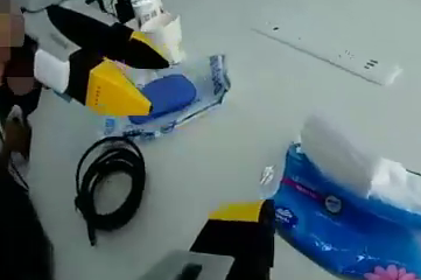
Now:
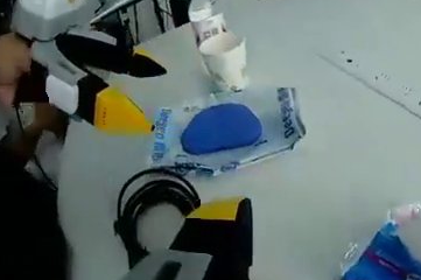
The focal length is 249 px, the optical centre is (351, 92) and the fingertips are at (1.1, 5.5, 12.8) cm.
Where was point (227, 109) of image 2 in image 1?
[167, 80]
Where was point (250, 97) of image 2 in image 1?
[186, 67]
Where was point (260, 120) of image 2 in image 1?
[195, 85]
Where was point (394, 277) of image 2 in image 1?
[313, 202]
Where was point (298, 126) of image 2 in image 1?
[224, 82]
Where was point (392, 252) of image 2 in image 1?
[305, 174]
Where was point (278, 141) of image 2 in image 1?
[208, 98]
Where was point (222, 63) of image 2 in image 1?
[160, 38]
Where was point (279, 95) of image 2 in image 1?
[210, 61]
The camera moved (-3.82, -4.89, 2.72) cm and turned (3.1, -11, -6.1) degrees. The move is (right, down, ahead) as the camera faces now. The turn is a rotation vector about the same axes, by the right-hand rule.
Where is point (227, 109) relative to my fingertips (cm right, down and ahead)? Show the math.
Match in image 1: (167, 80)
Lens distortion: too large to triangulate
Estimated depth ≈ 30.4 cm
Right of the camera ≈ -16.6 cm
Down from the camera ≈ 2.2 cm
Offset = (right, down, depth) - fingertips = (-16.6, 2.2, 30.4) - (1.1, 5.5, 12.8) = (-17.7, -3.3, 17.6) cm
Between the fingers? no
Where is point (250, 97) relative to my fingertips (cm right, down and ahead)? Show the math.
Match in image 1: (186, 67)
Lens distortion: too large to triangulate
Estimated depth ≈ 32.5 cm
Right of the camera ≈ -14.1 cm
Down from the camera ≈ 0.7 cm
Offset = (right, down, depth) - fingertips = (-14.1, 0.7, 32.5) - (1.1, 5.5, 12.8) = (-15.2, -4.8, 19.7) cm
Between the fingers? no
